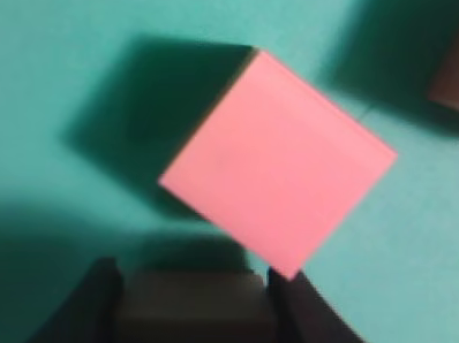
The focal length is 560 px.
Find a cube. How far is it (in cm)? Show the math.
Position in the image: (278, 164)
Edges: (209, 115), (345, 215)
Span in pixels = √((345 − 209)² + (215 − 115)²) = 169 px
Physical span ≈ 3.0 cm
Distance from the camera = focal length × physical span ÷ span in pixels = 560 × 3.0 ÷ 169 = 9.9 cm
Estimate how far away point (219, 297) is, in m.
0.113
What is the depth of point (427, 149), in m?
0.129
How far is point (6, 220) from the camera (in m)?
0.138
